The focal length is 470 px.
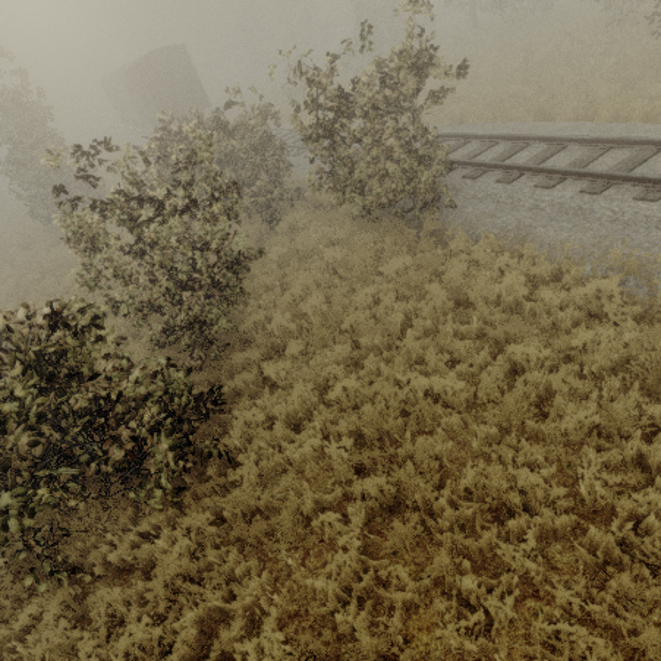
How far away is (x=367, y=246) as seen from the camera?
35.5 ft

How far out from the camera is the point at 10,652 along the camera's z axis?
597 cm

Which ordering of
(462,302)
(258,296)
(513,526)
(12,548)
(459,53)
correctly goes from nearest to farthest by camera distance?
(513,526) → (12,548) → (462,302) → (258,296) → (459,53)

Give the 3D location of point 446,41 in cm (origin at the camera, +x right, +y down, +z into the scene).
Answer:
(706, -1740, 2912)

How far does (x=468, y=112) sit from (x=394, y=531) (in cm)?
1580

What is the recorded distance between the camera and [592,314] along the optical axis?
733 centimetres

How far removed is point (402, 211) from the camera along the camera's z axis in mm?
10791

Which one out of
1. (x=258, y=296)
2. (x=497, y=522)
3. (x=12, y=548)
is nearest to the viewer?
(x=497, y=522)

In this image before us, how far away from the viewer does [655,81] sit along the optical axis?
13115mm

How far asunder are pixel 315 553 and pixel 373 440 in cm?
178

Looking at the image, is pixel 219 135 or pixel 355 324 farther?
pixel 219 135

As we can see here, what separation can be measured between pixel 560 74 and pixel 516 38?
8.63 metres

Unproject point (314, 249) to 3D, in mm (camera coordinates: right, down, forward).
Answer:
(-397, -2047, 12232)

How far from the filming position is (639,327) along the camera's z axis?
6521 millimetres

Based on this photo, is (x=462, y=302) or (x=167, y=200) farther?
(x=462, y=302)

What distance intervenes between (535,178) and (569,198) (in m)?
1.40

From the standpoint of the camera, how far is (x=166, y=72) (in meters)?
30.5

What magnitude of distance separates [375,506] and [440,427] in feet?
4.50

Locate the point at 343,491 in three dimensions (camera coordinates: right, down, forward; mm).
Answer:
(183, 2167, 6165)

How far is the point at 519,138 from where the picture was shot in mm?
12047

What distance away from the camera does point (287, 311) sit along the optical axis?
9483 millimetres

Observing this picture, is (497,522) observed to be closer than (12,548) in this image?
Yes

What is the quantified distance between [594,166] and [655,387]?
587 cm
